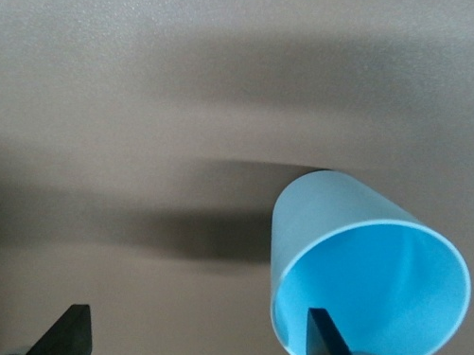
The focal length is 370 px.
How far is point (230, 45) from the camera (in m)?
0.18
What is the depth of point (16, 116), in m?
0.19
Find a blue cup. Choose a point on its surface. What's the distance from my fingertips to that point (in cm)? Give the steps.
Where the fingertips would meet: pixel (199, 327), depth ≈ 16.4 cm
Blue cup: pixel (353, 256), depth ≈ 20.7 cm
Ahead = object depth - fingertip depth = 20.7 - 16.4 = 4.3 cm
Right of the fingertips ≈ 8.4 cm
Down from the fingertips ≈ -2.4 cm
Total distance = √(ahead² + right² + down²) = √(4.3² + 8.4² + (-2.4)²) = 9.7 cm
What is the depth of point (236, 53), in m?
0.18
